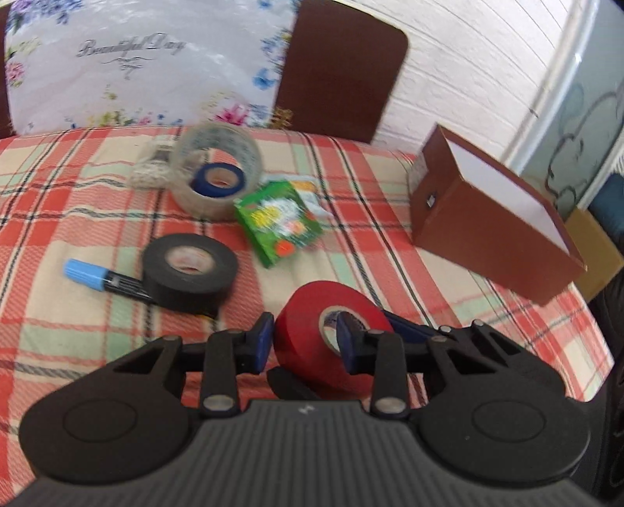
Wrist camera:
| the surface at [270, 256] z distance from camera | 23.7 cm |
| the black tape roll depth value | 19.3 cm |
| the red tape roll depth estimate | 13.0 cm |
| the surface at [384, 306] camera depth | 25.6 cm |
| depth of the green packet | 24.8 cm |
